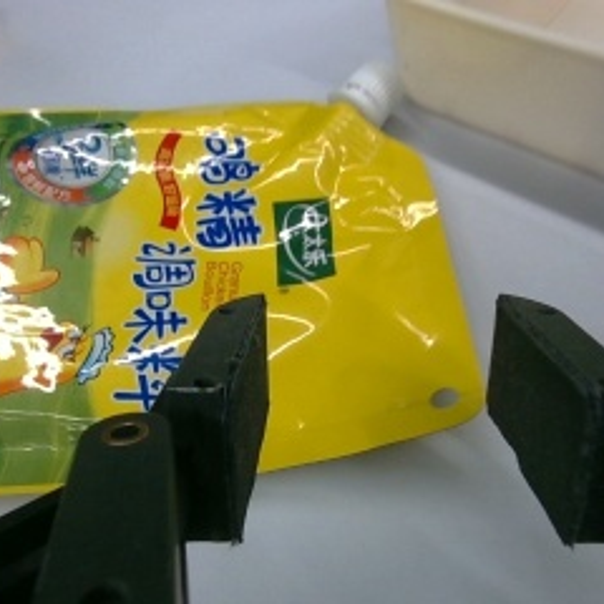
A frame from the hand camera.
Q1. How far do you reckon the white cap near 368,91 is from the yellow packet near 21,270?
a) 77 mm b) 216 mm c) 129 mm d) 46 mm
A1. c

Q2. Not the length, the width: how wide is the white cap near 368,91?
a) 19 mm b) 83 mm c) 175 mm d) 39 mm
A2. a

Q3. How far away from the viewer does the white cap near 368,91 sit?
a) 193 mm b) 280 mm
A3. a

